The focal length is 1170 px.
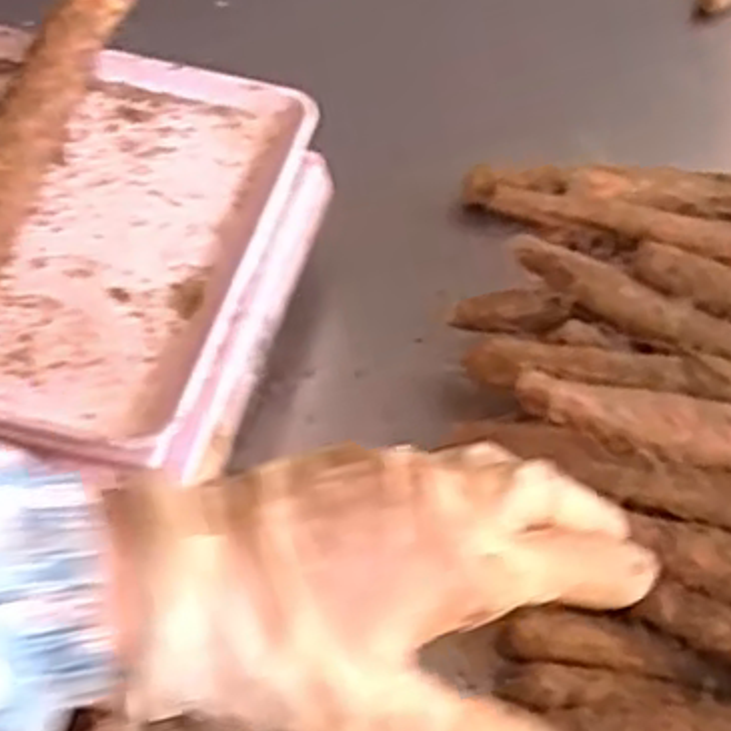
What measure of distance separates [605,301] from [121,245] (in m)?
0.243

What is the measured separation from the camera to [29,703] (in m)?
0.291

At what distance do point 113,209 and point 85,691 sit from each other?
0.328 meters

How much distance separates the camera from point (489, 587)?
12.48 inches

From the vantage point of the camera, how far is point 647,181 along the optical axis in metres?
0.709

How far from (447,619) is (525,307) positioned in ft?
1.075

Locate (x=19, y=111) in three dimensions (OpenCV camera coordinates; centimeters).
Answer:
(-16.2, -12.0, 56.5)

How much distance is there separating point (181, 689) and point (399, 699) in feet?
0.188

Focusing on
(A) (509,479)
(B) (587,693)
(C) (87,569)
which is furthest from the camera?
(B) (587,693)

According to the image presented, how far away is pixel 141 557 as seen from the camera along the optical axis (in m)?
0.296

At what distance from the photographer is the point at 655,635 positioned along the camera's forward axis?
54.4 centimetres

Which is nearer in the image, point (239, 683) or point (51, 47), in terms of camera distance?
point (239, 683)

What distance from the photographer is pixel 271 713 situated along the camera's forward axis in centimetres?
30.3

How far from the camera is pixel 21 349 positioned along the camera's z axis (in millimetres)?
523

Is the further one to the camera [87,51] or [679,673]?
[87,51]

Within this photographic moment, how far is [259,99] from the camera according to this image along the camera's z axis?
2.058ft

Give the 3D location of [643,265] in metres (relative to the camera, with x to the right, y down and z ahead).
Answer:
(0.145, -0.052, 0.600)

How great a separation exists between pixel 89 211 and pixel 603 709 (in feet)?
1.103

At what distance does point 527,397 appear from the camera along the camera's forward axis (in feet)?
1.704

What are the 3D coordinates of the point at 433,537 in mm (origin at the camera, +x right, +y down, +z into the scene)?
(19, 47, 317)

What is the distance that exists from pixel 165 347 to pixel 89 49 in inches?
6.98

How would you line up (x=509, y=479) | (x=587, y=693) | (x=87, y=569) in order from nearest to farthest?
(x=87, y=569) < (x=509, y=479) < (x=587, y=693)
